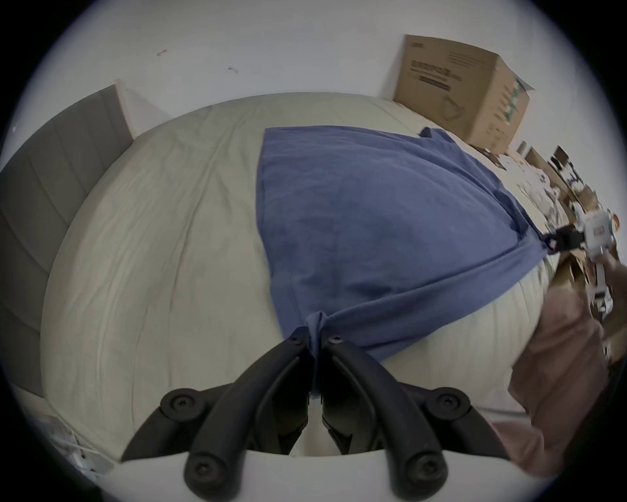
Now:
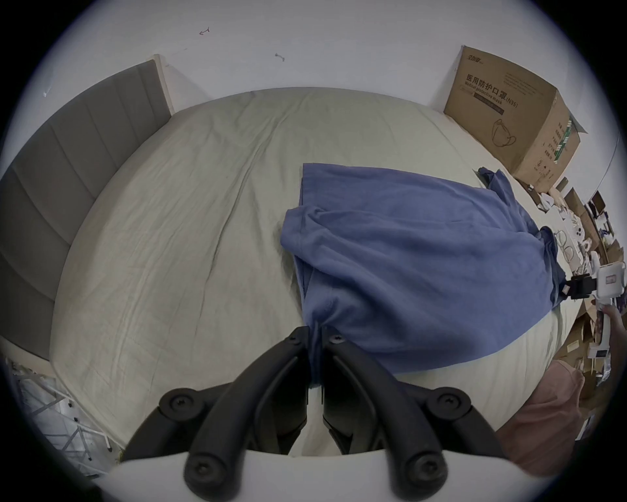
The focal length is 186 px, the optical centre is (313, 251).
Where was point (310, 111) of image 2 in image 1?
[264, 114]
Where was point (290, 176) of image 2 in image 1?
[252, 162]
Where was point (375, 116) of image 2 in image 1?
[326, 110]
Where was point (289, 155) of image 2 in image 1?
[249, 147]
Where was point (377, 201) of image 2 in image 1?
[333, 168]
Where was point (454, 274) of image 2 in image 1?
[421, 214]
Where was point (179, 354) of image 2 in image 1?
[158, 336]
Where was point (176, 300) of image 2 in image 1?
[153, 283]
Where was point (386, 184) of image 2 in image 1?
[340, 156]
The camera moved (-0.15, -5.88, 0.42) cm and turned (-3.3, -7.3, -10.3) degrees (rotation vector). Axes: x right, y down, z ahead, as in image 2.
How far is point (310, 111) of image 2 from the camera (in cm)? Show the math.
In image 1: (264, 114)
Lens distortion: too large to triangulate
Estimated depth ≈ 42.3 cm
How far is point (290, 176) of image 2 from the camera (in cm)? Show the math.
In image 1: (252, 162)
Lens distortion: too large to triangulate
Estimated depth ≈ 26.1 cm
